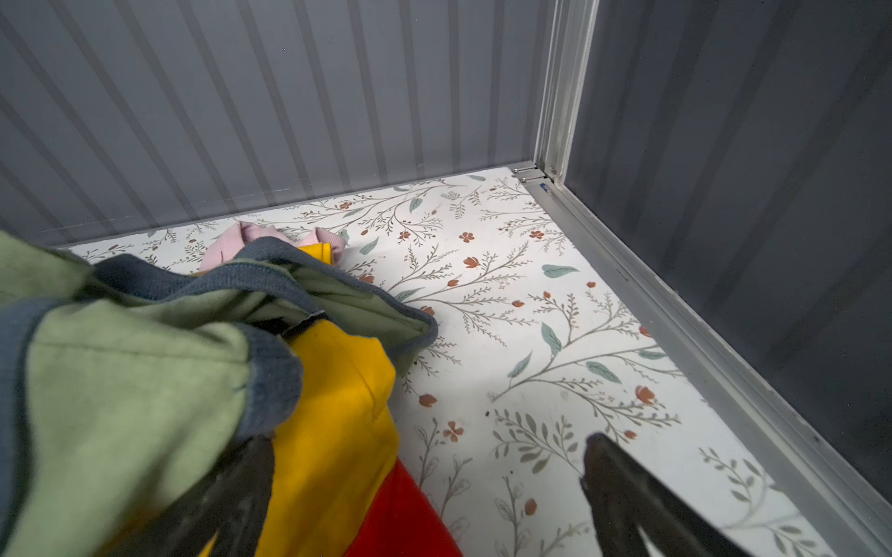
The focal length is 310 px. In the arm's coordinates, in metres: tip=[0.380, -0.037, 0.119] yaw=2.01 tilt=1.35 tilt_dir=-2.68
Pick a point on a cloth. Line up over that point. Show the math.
Cloth: at (404, 528)
Spot straight below the gripper: (438, 524)
Error right in the image ≈ -0.015 m
Error up in the image ≈ -0.002 m
Image right, in the arm's axes = (cos(yaw), sin(yaw)) = (cos(2.01), sin(2.01)) = (-0.425, 0.905)
Image up, in the arm's axes = (-sin(yaw), cos(yaw)) = (-0.905, -0.425)
Move = error right × image right + error up × image up = -0.015 × (-0.425, 0.905) + (-0.002) × (-0.905, -0.425) = (0.008, -0.013) m
Target = tip + move = (0.380, -0.037) + (0.008, -0.013) = (0.388, -0.050) m
Length of the move = √(0.008² + (-0.013)²) = 0.015 m
Lined up to begin with (within 0.02 m)? 0.015 < 0.02, so yes
